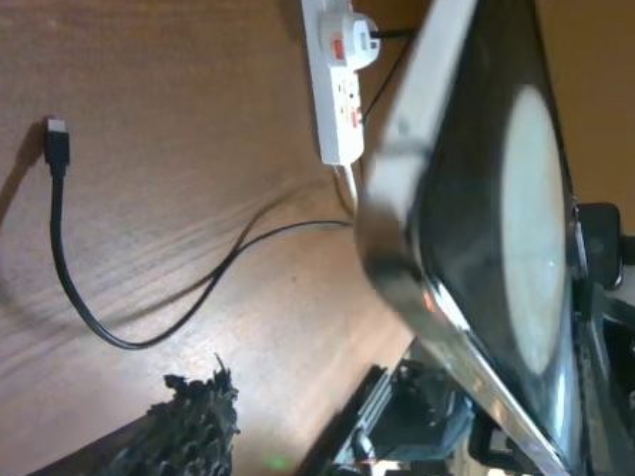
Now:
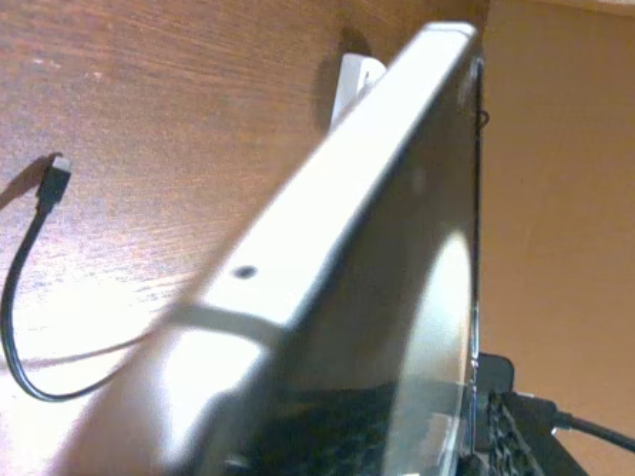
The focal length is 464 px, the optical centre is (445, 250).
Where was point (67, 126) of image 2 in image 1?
[46, 86]
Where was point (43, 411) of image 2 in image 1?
[134, 363]
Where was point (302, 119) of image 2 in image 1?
[275, 35]
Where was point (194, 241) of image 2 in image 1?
[211, 183]
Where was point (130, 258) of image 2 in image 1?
[158, 209]
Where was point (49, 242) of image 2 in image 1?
[76, 208]
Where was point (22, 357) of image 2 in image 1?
[97, 318]
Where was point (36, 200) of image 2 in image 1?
[47, 166]
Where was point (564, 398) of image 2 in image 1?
hidden
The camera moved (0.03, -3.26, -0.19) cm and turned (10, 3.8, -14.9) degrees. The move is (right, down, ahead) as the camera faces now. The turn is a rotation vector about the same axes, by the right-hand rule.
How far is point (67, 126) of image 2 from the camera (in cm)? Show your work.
Same point in image 1: (46, 86)
Lens distortion: small
Corrected for the turn = (46, 86) rotated by (-10, -3.8, 14.9) degrees = (64, 67)
Shift in y = 67 - 126 = -59 px
Pixels from centre = 67 - 250 = -183 px
Depth = (focal length * move down - pixels from centre * move ahead) / shift = (464 * (-3.26) - (-183) * (-0.19)) / (-59) = (-1512.64 - 34.77) / (-59) = -1547.41 / (-59) = 26.2 cm
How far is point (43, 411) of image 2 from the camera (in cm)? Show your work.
Same point in image 1: (134, 363)
Lens distortion: small
Corrected for the turn = (134, 363) rotated by (-10, -3.8, 14.9) degrees = (40, 362)
Shift in y = 362 - 411 = -49 px
Pixels from centre = 362 - 250 = 112 px
Depth = (focal length * move down - pixels from centre * move ahead) / shift = (464 * (-3.26) - 112 * (-0.19)) / (-49) = (-1512.64 - (-21.28)) / (-49) = -1491.36 / (-49) = 30.4 cm
